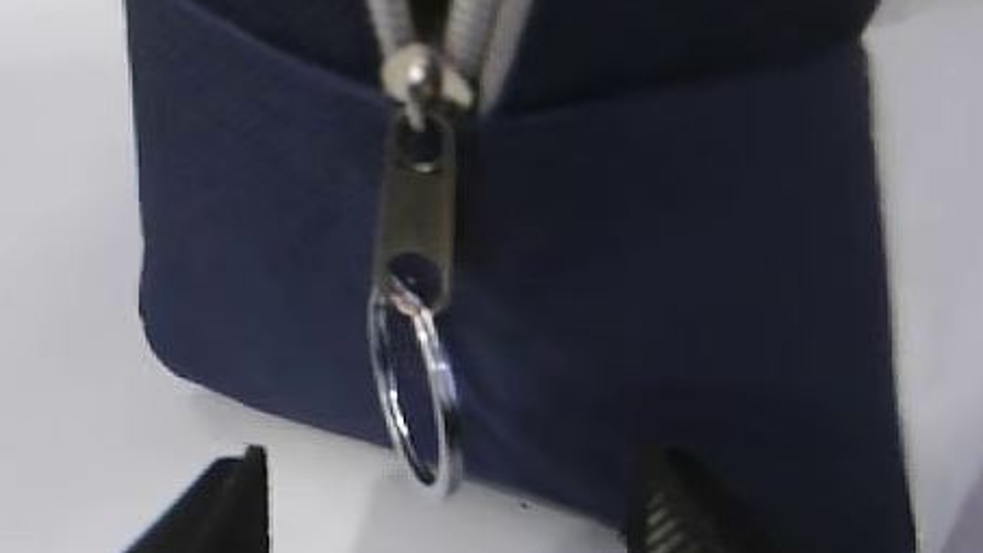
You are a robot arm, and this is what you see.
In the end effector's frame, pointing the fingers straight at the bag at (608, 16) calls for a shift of 1.7 centimetres to the right and 5.5 centimetres up.
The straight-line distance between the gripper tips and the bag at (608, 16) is 5.8 centimetres.
